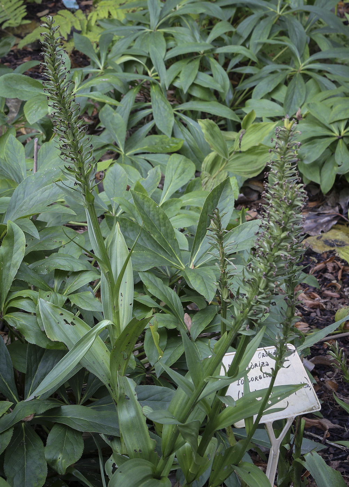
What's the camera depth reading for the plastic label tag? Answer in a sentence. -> It's roughly 614 mm from the lens.
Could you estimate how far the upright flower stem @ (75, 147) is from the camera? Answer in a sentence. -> It's roughly 498 mm from the lens.
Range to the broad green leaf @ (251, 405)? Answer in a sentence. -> It's about 500 mm away.
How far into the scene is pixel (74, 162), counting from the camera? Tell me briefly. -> Maybe 508 mm.
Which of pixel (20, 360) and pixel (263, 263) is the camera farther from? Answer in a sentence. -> I'd go with pixel (20, 360).
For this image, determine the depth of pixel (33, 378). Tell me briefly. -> Estimated at 617 mm.
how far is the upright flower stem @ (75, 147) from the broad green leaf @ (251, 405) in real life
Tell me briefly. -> Close to 303 mm.
